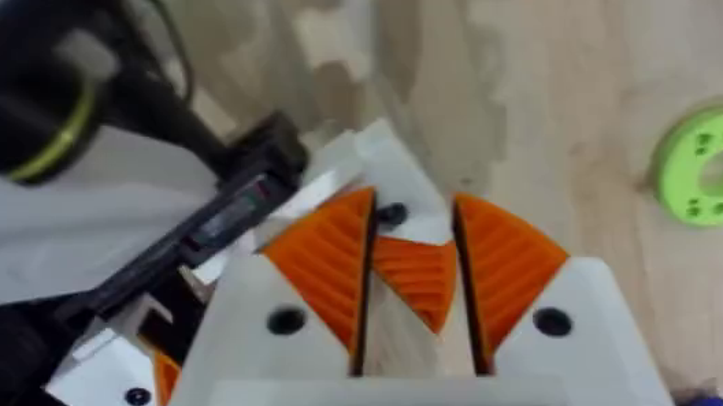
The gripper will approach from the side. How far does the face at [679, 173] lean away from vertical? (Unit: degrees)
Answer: 89°
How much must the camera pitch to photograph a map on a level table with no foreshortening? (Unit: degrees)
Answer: 28°
